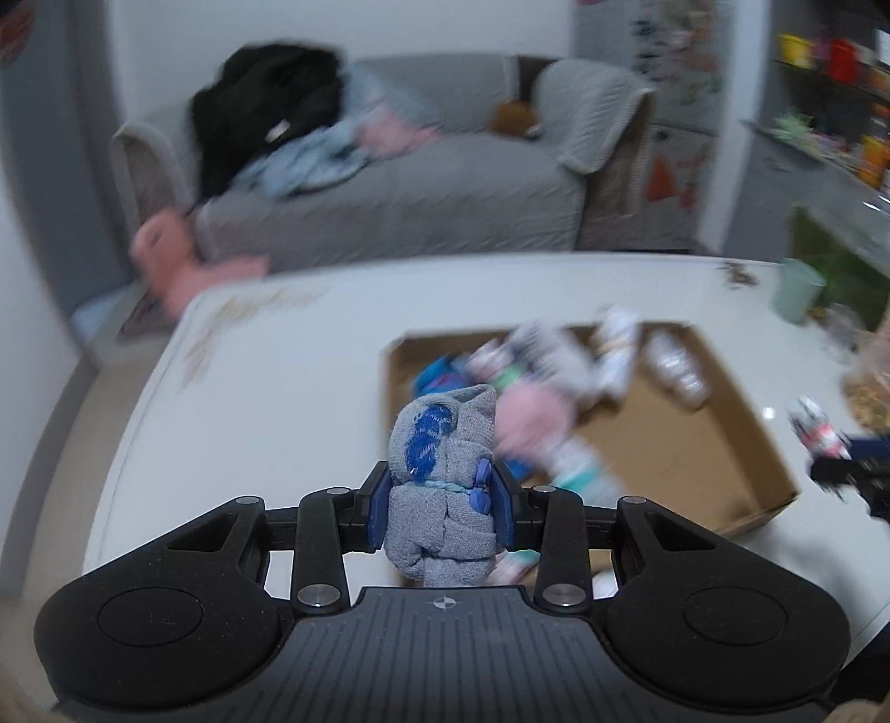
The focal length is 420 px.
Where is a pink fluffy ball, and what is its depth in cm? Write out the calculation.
Pixel: (533, 417)
Edges: (525, 460), (541, 385)
Size in pixels = sqrt((541 - 525)**2 + (460 - 385)**2) = 77 px
Actual size ~ 6.0 cm
Distance = focal length * actual size / size in pixels = 420 * 6.0 / 77 = 32.7 cm
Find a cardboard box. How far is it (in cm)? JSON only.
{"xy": [712, 465], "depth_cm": 32.6}
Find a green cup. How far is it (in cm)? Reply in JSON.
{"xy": [795, 302], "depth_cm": 45.9}
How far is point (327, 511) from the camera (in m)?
0.093
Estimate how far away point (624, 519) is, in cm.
8.6
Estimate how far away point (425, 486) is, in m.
0.130
